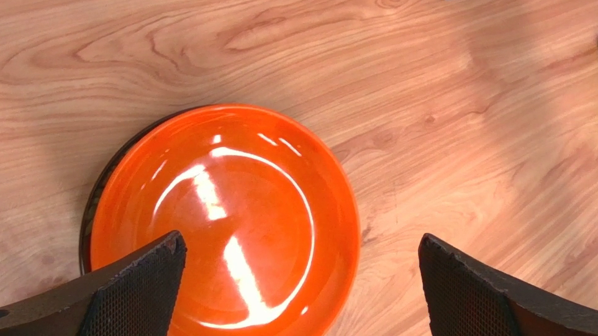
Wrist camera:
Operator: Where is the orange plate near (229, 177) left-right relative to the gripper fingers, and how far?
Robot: 42mm to the left
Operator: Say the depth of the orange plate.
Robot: 235mm
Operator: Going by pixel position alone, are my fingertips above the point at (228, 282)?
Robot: yes
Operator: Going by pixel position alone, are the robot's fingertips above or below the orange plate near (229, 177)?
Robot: below
